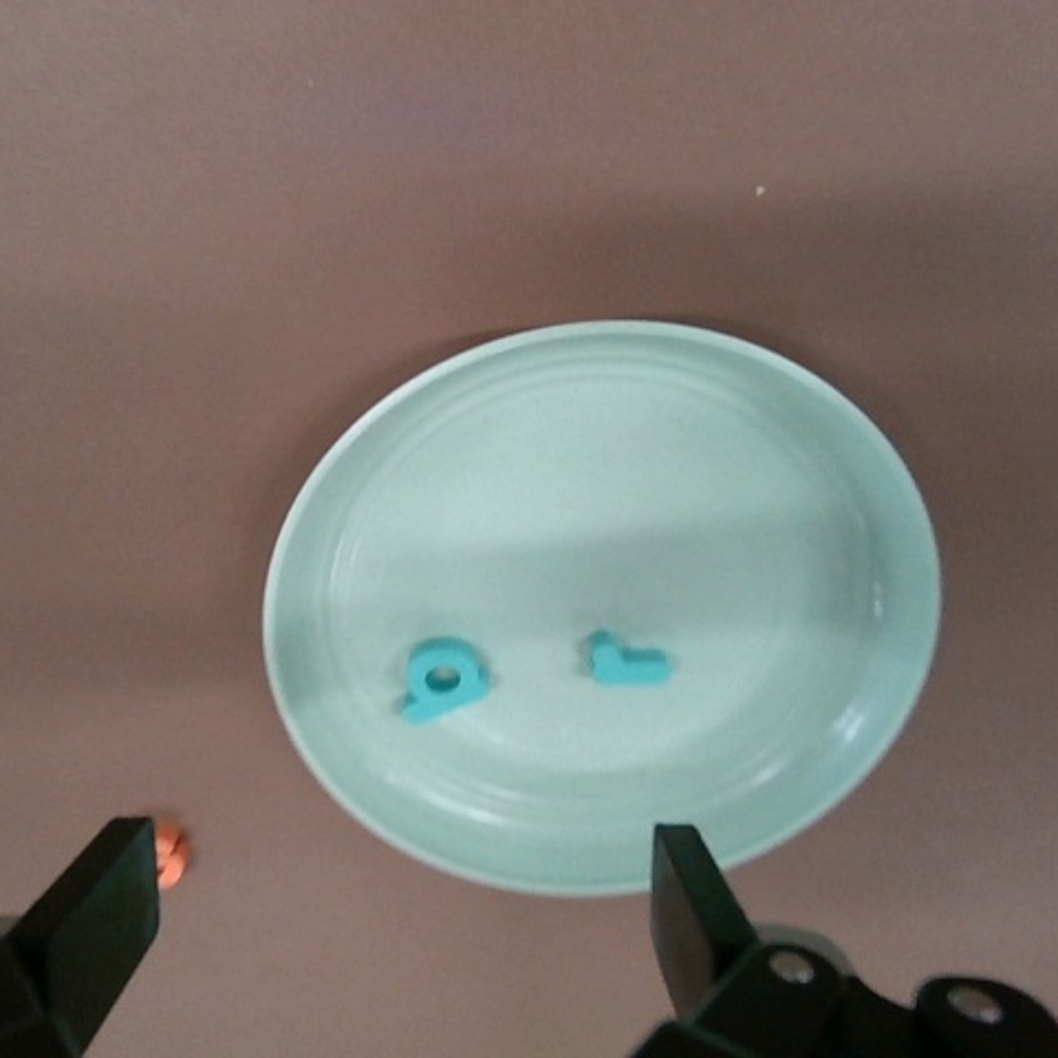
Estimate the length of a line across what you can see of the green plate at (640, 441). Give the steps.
Actual span ≈ 19.5 cm
Edges: (263, 609), (940, 609)
Apparent span = 940 - 263 = 677 px
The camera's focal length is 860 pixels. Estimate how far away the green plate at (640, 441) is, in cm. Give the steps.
Distance = focal length × actual span / apparent span = 860 × 19.5 / 677 = 24.8 cm
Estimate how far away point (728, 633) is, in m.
0.275
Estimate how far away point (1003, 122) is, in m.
0.213
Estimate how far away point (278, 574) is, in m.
0.242
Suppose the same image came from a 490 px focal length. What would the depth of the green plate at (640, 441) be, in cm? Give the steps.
Distance = focal length × actual span / apparent span = 490 × 19.5 / 677 = 14.1 cm
